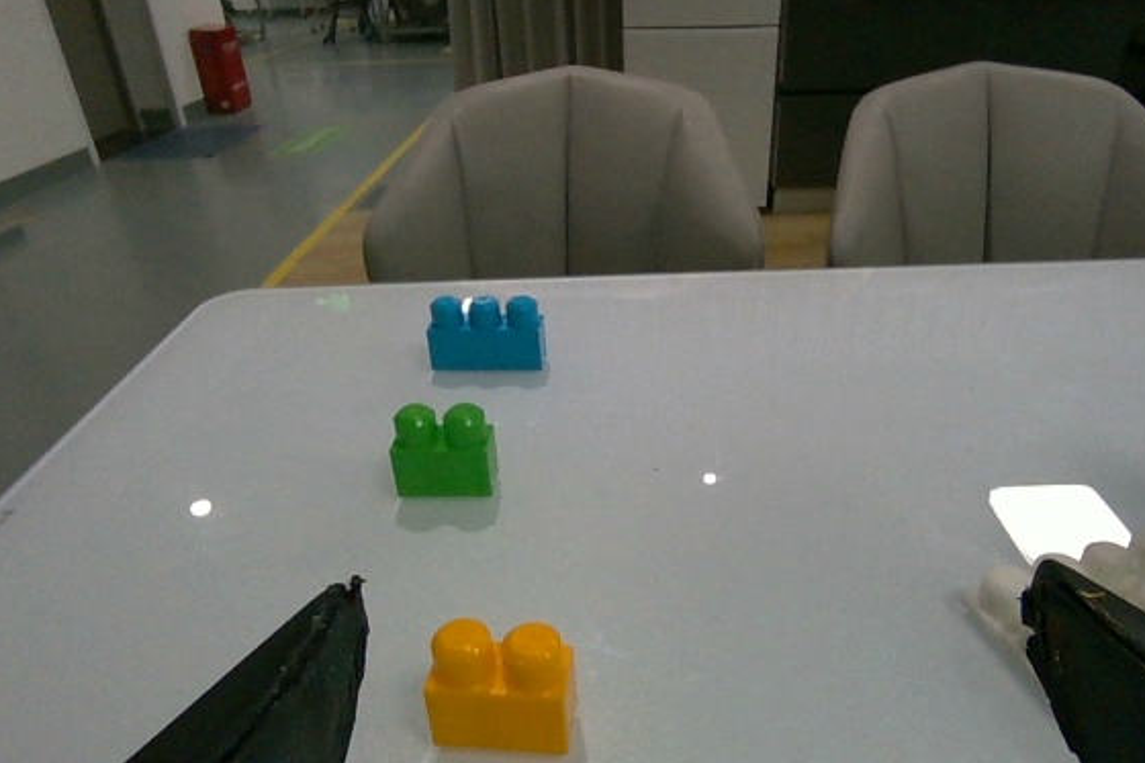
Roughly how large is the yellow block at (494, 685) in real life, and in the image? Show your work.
Actual size ≈ 6.5 cm
Edges: (426, 682), (573, 690)
Size in the image = √((573 - 426)² + (690 - 682)²) = 147 px
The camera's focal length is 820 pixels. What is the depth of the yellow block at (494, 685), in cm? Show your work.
Depth = focal length × actual size / size in the image = 820 × 6.5 / 147 = 36.3 cm
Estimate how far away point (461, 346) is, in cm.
69.0
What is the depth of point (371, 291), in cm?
89.2
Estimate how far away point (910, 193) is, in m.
1.035
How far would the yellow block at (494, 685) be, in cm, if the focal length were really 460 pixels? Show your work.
Depth = focal length × actual size / size in the image = 460 × 6.5 / 147 = 20.3 cm
